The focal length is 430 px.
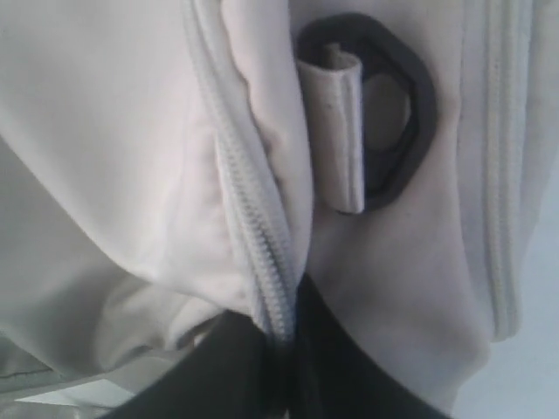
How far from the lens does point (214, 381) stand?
0.068 meters

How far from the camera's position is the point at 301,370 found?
0.249 feet

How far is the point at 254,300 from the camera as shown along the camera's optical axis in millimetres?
97

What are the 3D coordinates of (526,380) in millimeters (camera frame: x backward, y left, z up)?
(-295, -168, -129)

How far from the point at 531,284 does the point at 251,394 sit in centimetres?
27.4

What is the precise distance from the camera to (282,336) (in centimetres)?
9.2

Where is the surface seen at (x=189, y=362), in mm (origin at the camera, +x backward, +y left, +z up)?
(-74, 15, -29)

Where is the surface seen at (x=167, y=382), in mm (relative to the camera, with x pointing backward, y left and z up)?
(-67, 17, -30)

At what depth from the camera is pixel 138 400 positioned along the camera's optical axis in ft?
0.201

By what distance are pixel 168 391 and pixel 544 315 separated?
29.6cm

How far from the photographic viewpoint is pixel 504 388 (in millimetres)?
297

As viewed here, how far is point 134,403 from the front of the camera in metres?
0.060

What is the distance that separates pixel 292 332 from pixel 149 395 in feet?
0.109

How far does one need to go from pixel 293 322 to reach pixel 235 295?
0.059 feet

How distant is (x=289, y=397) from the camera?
0.298ft

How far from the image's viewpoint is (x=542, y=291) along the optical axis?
0.281 metres
